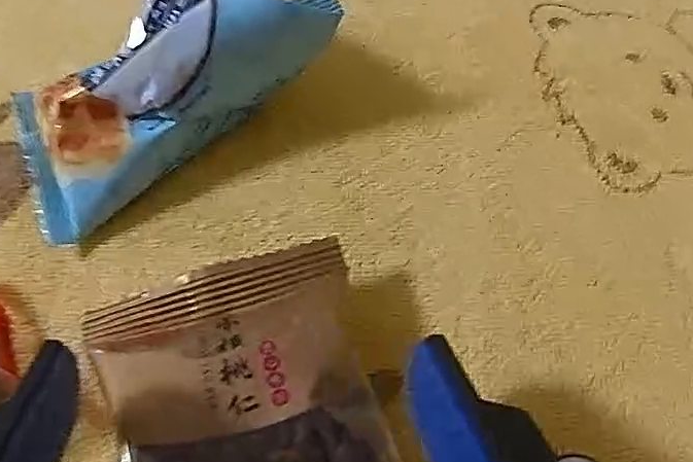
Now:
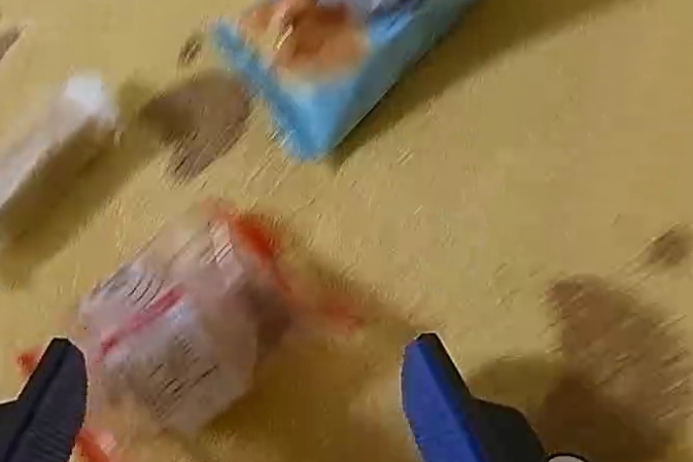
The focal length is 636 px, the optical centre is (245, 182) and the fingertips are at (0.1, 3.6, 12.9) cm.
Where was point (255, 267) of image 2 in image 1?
out of view
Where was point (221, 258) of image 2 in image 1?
out of view
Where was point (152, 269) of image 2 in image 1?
out of view
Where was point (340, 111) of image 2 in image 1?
[92, 204]
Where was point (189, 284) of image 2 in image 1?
out of view
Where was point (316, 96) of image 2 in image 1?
[73, 186]
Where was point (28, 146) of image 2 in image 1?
out of view
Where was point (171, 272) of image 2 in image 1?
out of view
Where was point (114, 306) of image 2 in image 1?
out of view
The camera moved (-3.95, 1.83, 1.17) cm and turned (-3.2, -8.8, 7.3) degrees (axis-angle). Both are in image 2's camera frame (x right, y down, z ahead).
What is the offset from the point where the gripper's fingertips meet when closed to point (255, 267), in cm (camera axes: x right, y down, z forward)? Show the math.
In image 1: out of view, so can't triangulate
Depth by eye ≈ 13.8 cm
Right of the camera = (x - centre x) × depth / focal length = (255 - 245) × 13.8 / 636 = 0.2 cm
Down from the camera = (y - centre y) × depth / focal length = (267 - 182) × 13.8 / 636 = 1.8 cm
Offset = (right, down, depth) - fingertips = (0.2, 1.8, 13.8) - (0.1, 3.6, 12.9) = (0.1, -1.8, 0.9) cm
Between the fingers? maybe
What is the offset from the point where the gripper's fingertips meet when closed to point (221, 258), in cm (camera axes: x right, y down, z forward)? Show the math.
In image 1: out of view, so can't triangulate
Depth by eye ≈ 13.7 cm
Right of the camera = (x - centre x) × depth / focal length = (221 - 245) × 13.7 / 636 = -0.5 cm
Down from the camera = (y - centre y) × depth / focal length = (258 - 182) × 13.7 / 636 = 1.6 cm
Offset = (right, down, depth) - fingertips = (-0.5, 1.6, 13.7) - (0.1, 3.6, 12.9) = (-0.6, -2.0, 0.8) cm
Between the fingers? maybe
